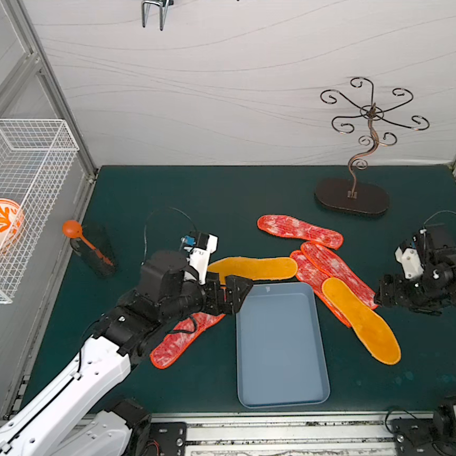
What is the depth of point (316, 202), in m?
1.164
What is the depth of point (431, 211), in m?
1.142
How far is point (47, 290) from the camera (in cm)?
102.2
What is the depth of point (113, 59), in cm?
99.6
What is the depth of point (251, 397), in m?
0.809
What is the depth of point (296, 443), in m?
0.764
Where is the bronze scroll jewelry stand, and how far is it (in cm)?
(343, 194), 115.4 cm
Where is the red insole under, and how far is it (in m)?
(305, 273), 0.995 m
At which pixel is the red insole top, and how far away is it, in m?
(276, 225), 1.092 m
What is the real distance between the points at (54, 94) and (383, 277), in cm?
94.2
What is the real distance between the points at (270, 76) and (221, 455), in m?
0.884
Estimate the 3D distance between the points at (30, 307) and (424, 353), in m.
0.944
